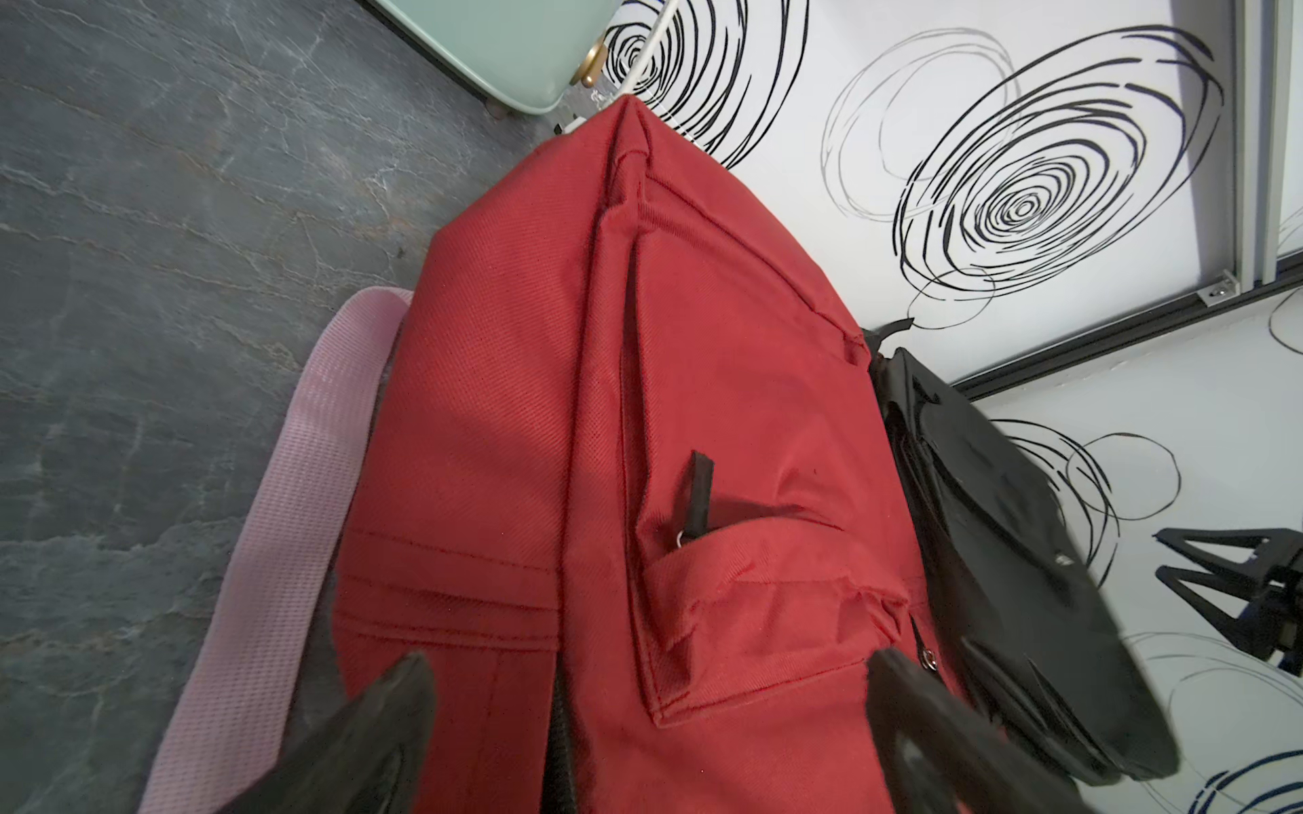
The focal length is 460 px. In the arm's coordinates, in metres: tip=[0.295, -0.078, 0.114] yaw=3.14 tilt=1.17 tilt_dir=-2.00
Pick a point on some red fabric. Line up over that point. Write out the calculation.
Red fabric: at (631, 326)
Spot straight below the gripper: (537, 674)
Error right in the image ≈ 0.016 m
Error up in the image ≈ 0.111 m
Image right, in the arm's axes = (cos(yaw), sin(yaw)) = (cos(3.14), sin(3.14)) = (-1.000, 0.002)
Image up, in the arm's axes = (-sin(yaw), cos(yaw)) = (-0.002, -1.000)
Move = error right × image right + error up × image up = 0.016 × (-1.000, 0.002) + 0.111 × (-0.002, -1.000) = (-0.016, -0.111) m
New position = tip + move = (0.295, -0.078) + (-0.016, -0.111) = (0.279, -0.189) m
Distance to move = √((-0.016)² + (-0.111)²) = 0.112 m
Lined up to begin with (within 0.02 m)? 0.112 ≥ 0.02, so no
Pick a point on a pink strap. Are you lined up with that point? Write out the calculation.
Pink strap: at (219, 750)
Spot straight below the gripper: (537, 674)
Error right in the image ≈ -0.055 m
Error up in the image ≈ -0.016 m
Image right, in the arm's axes = (cos(yaw), sin(yaw)) = (cos(3.14), sin(3.14)) = (-1.000, 0.002)
Image up, in the arm's axes = (-sin(yaw), cos(yaw)) = (-0.002, -1.000)
Move = error right × image right + error up × image up = -0.055 × (-1.000, 0.002) + (-0.016) × (-0.002, -1.000) = (0.055, 0.016) m
New position = tip + move = (0.295, -0.078) + (0.055, 0.016) = (0.350, -0.062) m
Distance to move = √(0.055² + 0.016²) = 0.057 m
Lined up (within 0.02 m)? 0.057 ≥ 0.02, so no
